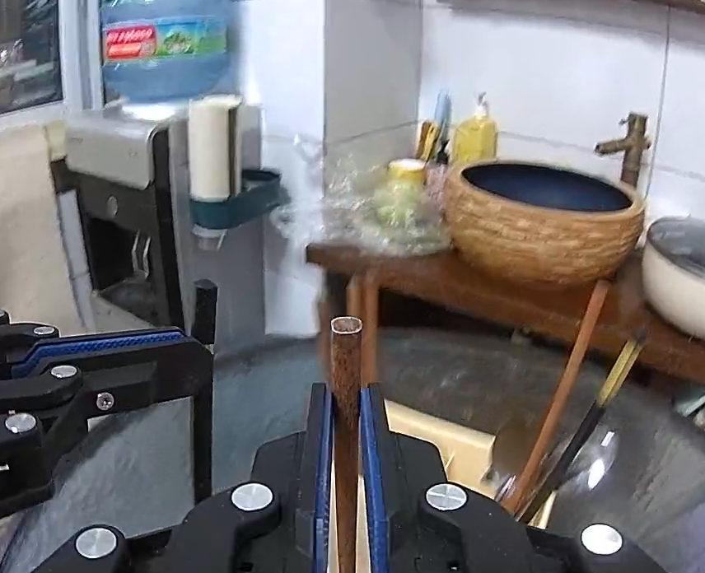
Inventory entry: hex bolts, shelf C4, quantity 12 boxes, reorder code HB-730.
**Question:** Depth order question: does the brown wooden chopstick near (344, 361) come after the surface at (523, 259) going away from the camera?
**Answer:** no

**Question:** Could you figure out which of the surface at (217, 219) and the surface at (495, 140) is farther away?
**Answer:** the surface at (495, 140)

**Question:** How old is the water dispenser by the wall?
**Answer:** I can't tell the dispenser's age from a photo.

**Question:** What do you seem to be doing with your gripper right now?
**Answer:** Holding a brown stick-like handle upright

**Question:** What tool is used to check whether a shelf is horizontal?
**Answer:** A spirit level

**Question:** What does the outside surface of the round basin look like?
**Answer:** It is tan-brown with a rough texture resembling small stacked bricks or stones.

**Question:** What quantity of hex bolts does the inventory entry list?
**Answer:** 12 boxes

